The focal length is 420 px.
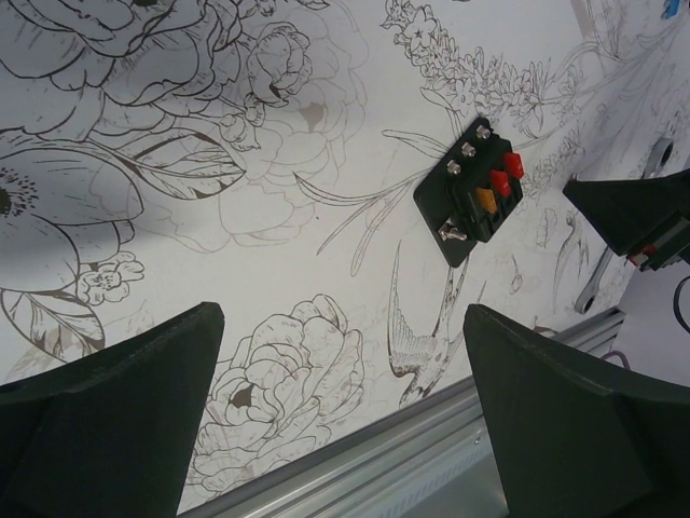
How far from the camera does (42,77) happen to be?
127 mm

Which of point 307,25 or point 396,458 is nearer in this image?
point 307,25

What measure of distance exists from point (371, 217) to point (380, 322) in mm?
82

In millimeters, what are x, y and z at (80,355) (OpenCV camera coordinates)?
(-107, 38, 168)

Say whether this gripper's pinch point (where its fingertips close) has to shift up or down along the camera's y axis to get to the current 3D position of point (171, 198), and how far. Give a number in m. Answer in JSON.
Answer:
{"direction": "up", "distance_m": 0.043}

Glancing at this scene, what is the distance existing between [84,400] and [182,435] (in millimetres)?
49

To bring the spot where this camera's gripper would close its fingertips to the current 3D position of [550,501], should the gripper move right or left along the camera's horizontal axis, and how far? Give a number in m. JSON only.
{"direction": "right", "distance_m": 0.049}

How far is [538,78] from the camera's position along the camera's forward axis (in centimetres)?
29.0

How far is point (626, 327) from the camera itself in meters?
0.749

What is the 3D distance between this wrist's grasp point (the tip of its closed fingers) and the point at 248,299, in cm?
7.4

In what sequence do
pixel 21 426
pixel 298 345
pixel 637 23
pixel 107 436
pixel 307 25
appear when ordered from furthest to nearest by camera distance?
pixel 637 23, pixel 298 345, pixel 307 25, pixel 107 436, pixel 21 426

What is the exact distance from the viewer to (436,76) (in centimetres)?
22.9

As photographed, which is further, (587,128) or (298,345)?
(587,128)

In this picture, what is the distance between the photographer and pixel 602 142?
396 millimetres

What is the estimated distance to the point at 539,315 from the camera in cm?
47.8

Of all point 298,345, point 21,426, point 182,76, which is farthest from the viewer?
point 298,345

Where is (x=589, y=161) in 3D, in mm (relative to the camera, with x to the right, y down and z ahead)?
(230, -94, 396)

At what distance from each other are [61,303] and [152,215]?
0.046m

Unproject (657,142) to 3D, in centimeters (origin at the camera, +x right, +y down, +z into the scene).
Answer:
(36.7, -13.8, 49.2)

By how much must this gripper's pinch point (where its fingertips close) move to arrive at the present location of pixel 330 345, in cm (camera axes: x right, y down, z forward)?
(-0.3, 3.5, 11.5)

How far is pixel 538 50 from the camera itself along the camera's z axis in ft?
0.908

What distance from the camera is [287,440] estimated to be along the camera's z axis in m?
0.277

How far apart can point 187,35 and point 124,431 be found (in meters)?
0.129

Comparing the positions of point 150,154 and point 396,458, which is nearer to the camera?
point 150,154

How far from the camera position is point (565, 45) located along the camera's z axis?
295 millimetres

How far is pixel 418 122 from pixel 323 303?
11.5cm

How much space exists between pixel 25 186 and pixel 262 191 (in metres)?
0.087
